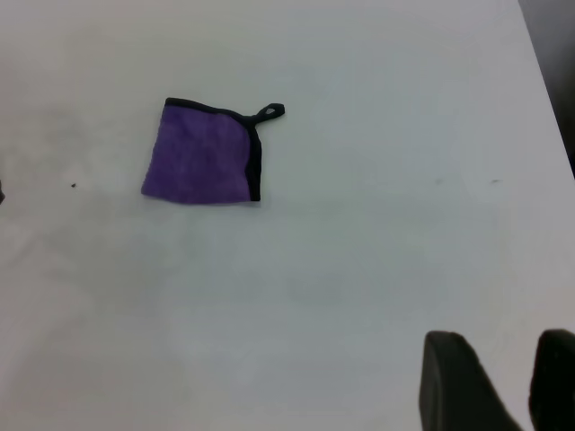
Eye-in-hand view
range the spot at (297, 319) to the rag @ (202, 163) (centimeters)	19
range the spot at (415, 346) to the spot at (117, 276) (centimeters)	28
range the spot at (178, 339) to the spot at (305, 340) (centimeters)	11
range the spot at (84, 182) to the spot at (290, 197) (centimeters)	21
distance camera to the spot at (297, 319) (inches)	19
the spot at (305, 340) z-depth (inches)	19
